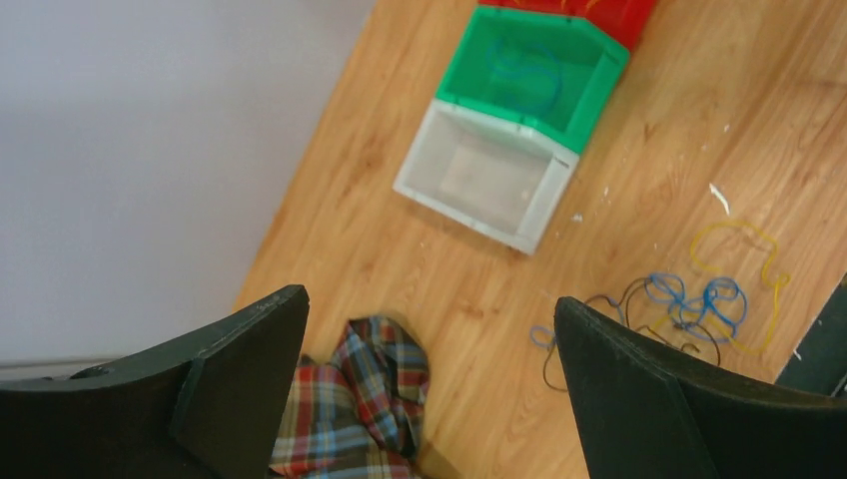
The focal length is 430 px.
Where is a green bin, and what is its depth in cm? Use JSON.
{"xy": [599, 90], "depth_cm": 45.8}
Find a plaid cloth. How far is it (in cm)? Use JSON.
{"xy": [371, 398], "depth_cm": 52.3}
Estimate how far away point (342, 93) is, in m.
0.723
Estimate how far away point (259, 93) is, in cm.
64.6
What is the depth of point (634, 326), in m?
0.439
